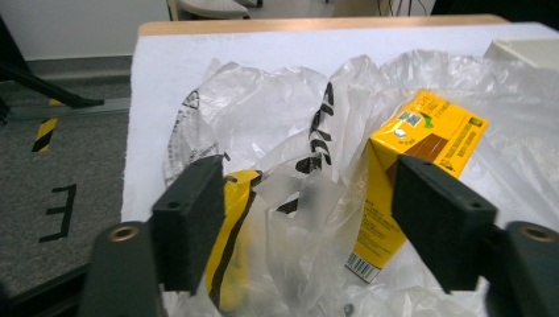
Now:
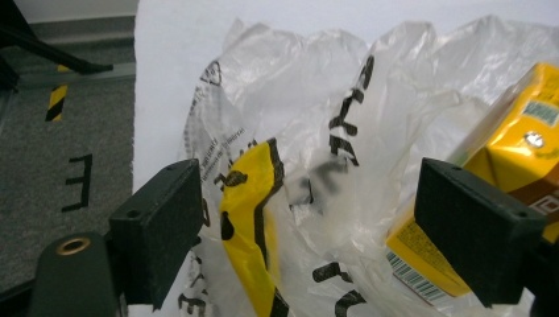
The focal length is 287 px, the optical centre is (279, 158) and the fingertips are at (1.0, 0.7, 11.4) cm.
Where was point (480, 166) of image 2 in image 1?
[369, 152]
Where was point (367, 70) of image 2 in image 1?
[329, 91]
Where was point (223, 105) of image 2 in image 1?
[200, 125]
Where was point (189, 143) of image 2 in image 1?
[172, 154]
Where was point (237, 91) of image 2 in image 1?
[212, 114]
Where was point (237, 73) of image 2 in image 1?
[212, 99]
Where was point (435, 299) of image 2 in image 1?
[368, 275]
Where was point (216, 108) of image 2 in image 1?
[195, 128]
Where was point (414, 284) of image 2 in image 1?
[353, 265]
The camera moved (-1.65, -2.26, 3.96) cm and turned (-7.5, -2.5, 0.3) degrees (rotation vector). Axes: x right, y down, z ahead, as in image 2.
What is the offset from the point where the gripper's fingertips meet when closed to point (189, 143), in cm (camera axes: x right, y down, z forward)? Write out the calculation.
Match in image 1: (172, 154)
Lens distortion: small
Without the rotation = (172, 154) rotated by (7.5, 2.5, -0.3) degrees = (185, 117)
Shift in y = 117 - 143 = -26 px
Pixels from centre = 117 - 158 = -41 px
Depth = (focal length × move down - pixels from centre × move ahead) / shift = (287 × (-2.26) - (-41) × 3.96) / (-26) = (-648.62 - (-162.36)) / (-26) = -486.26 / (-26) = 18.7 cm
Right of the camera = (x - centre x) × depth / focal length = (189 - 279) × 18.7 / 287 = -5.9 cm
Down from the camera = (y - centre y) × depth / focal length = (143 - 158) × 18.7 / 287 = -1.0 cm
Offset = (right, down, depth) - fingertips = (-5.9, -1.0, 18.7) - (1.0, 0.7, 11.4) = (-6.9, -1.7, 7.3) cm
Would the fingertips close on that exact spot? no
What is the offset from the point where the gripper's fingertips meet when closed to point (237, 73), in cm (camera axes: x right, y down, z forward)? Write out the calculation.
Match in image 1: (212, 99)
Lens distortion: small
Without the rotation = (212, 99) rotated by (7.5, 2.5, -0.3) degrees = (223, 60)
Shift in x = 223 - 237 = -14 px
Pixels from centre = 223 - 279 = -56 px
Depth = (focal length × move right - pixels from centre × move ahead) / shift = (287 × (-1.65) - (-56) × 3.96) / (-14) = (-473.55 - (-221.76)) / (-14) = -251.79 / (-14) = 18.0 cm
Right of the camera = (x - centre x) × depth / focal length = (237 - 279) × 18.0 / 287 = -2.6 cm
Down from the camera = (y - centre y) × depth / focal length = (73 - 158) × 18.0 / 287 = -5.3 cm
Offset = (right, down, depth) - fingertips = (-2.6, -5.3, 18.0) - (1.0, 0.7, 11.4) = (-3.6, -6.0, 6.6) cm
Would the fingertips close on that exact spot? no
